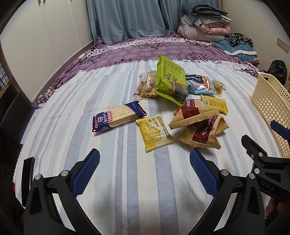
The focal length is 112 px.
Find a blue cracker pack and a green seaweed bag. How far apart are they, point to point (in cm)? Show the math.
Blue cracker pack: pixel (119, 115), depth ≈ 23.8 cm
Green seaweed bag: pixel (170, 79), depth ≈ 24.3 cm
Offset across the image ≈ 14.3 cm
Depth offset = 24.3 - 23.8 = 0.5 cm
Distance = √(offset across the image² + depth offset²) = √(14.3² + 0.5²) = 14.3 cm
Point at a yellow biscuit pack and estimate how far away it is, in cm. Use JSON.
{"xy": [155, 133], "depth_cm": 20.8}
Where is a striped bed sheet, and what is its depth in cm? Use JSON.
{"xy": [108, 180], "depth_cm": 16.5}
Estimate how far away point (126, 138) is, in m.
0.223
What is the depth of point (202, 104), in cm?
18.5
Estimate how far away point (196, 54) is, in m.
0.714
